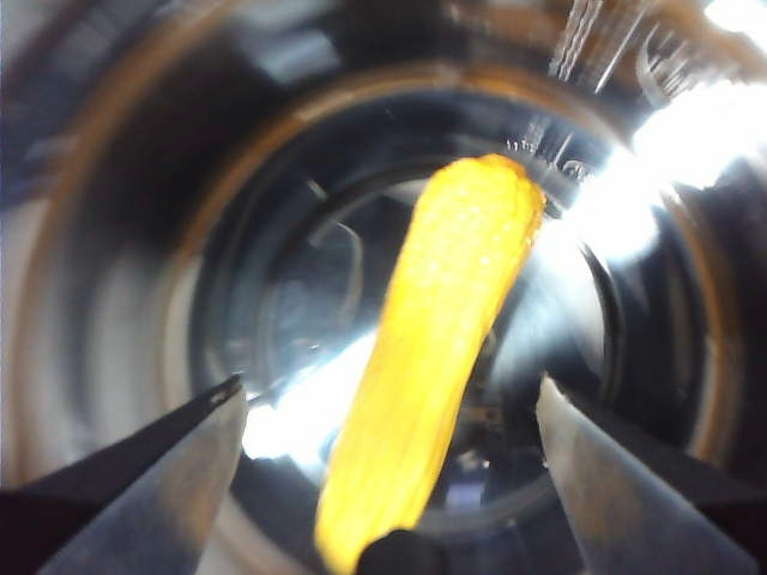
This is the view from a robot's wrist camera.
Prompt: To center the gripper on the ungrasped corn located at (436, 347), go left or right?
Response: right

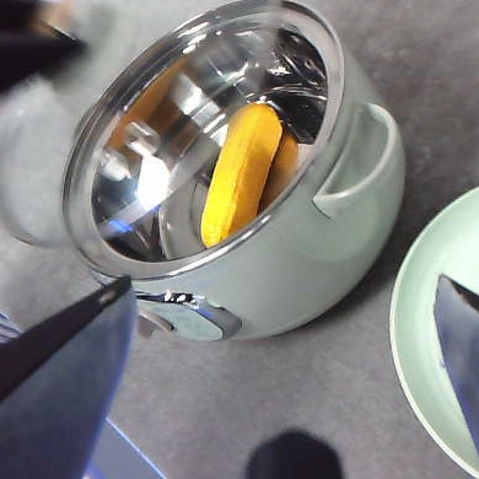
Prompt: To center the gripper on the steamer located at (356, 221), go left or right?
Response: right

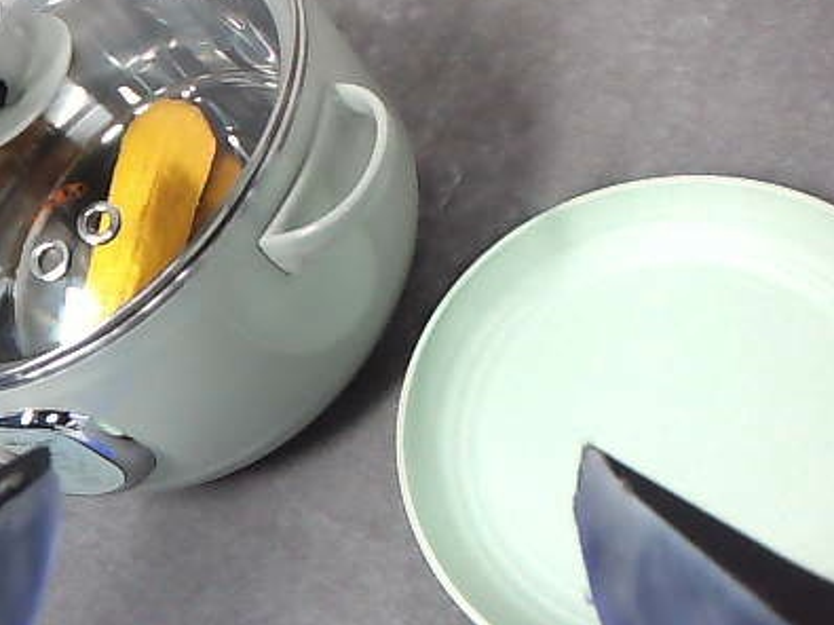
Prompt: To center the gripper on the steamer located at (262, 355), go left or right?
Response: left

